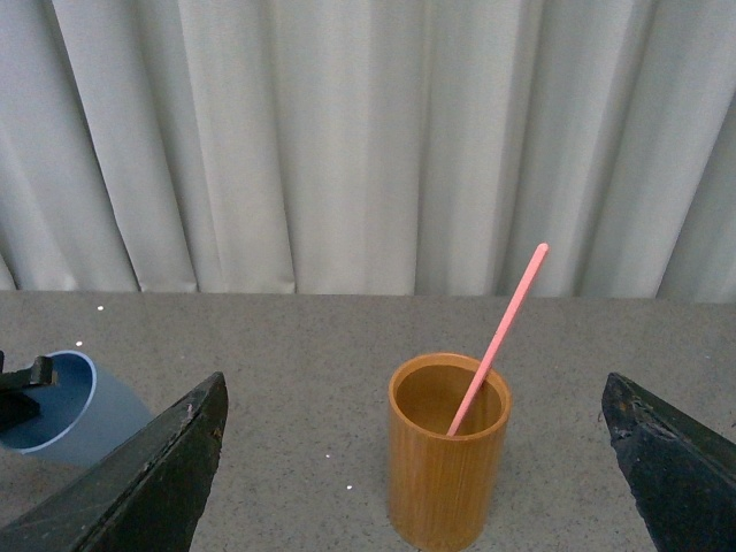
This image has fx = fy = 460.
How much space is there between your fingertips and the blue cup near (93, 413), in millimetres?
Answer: About 299 millimetres.
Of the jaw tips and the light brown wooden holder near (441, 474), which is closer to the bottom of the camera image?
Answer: The light brown wooden holder near (441, 474) is closer to the bottom edge than the jaw tips.
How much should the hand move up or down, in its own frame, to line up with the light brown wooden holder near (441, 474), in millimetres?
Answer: The TCP, moving up or down in the end effector's frame to center on the light brown wooden holder near (441, 474), needs to go 187 millimetres down.
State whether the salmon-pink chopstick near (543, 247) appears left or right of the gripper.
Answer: Right, as far as I can tell.
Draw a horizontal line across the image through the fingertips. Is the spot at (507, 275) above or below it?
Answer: In the image, the spot at (507, 275) is above the fingertips.
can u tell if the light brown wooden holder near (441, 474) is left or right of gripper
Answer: It's right for the light brown wooden holder near (441, 474).
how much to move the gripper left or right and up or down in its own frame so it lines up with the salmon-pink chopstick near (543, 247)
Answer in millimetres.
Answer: To line the gripper up with the salmon-pink chopstick near (543, 247) in its own frame, it should move 110 millimetres right and 66 millimetres down.
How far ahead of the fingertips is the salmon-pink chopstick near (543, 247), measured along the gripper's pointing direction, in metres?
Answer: That'd be 0.20 metres.
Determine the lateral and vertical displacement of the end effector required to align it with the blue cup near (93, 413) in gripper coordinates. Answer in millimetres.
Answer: In the gripper frame, pointing the fingers straight at the blue cup near (93, 413) calls for a shift of 198 millimetres left and 167 millimetres down.
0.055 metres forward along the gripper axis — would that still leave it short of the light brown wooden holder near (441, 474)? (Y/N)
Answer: Y
